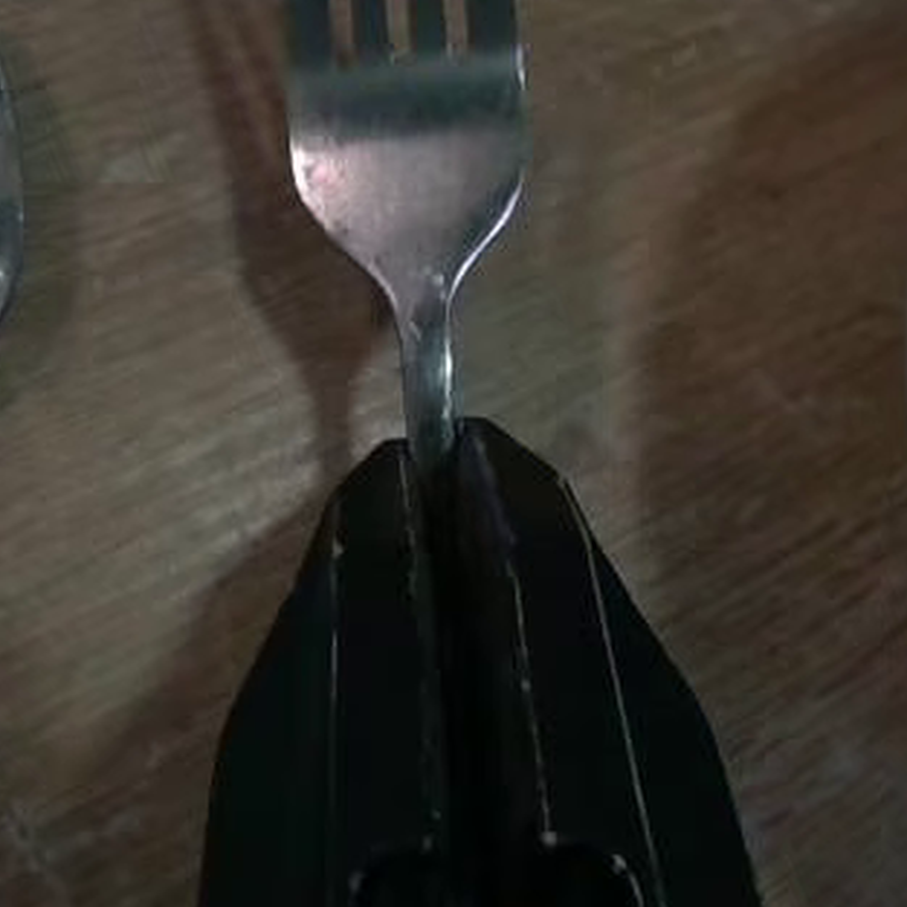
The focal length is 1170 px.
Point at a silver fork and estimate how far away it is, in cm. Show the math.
Location: (412, 140)
Endpoints: (291, 75), (523, 63)
Span in pixels = √((523 - 291)² + (75 - 63)²) = 232 px
Actual span ≈ 2.2 cm
Depth = focal length × actual span / span in pixels = 1170 × 2.2 / 232 = 11.1 cm
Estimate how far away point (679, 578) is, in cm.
12.1
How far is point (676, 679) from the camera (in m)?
0.07
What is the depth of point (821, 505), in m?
0.13
